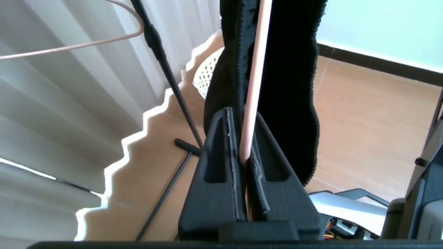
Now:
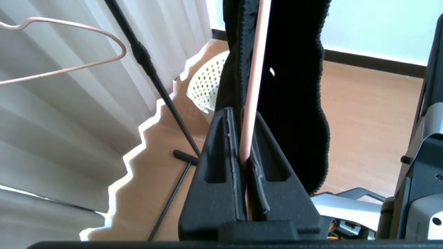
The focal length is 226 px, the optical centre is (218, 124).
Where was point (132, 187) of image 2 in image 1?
[129, 171]
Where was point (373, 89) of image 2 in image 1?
[380, 91]
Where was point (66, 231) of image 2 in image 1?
[62, 209]
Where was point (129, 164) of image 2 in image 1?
[127, 148]
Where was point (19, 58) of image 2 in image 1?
[25, 31]
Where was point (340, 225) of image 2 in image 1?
[337, 224]
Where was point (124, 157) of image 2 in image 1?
[123, 140]
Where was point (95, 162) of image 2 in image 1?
[95, 144]
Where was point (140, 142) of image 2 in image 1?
[142, 128]
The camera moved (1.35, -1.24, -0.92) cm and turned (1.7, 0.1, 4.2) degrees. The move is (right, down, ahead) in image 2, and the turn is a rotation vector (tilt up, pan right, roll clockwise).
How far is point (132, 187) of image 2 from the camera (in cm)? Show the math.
Match in image 1: (129, 171)
Lens distortion: small
With the camera's turn undone = (129, 171) rotated by (-1.7, -0.1, -4.2) degrees = (132, 185)
Shift in y = 185 - 187 = -2 px, too small to triangulate
Depth ≈ 130.8 cm
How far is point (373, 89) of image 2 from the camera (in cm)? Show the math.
Match in image 1: (380, 91)
Lens distortion: small
With the camera's turn undone = (380, 91) rotated by (-1.7, -0.1, -4.2) degrees = (376, 86)
Shift in x = 376 - 373 = 3 px, too small to triangulate
Depth ≈ 133.8 cm
